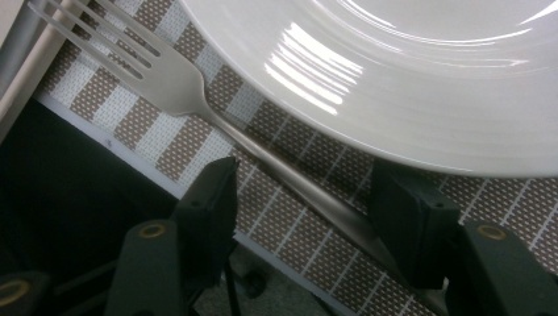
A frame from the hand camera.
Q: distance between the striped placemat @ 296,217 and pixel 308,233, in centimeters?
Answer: 0.8 centimeters
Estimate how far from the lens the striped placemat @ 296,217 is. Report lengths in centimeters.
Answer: 11.2 centimeters
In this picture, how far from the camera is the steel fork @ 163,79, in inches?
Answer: 4.6 inches
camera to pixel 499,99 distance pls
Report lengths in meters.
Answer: 0.086 meters
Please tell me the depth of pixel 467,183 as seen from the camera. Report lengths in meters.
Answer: 0.111 meters
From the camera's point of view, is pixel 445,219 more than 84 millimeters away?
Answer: no
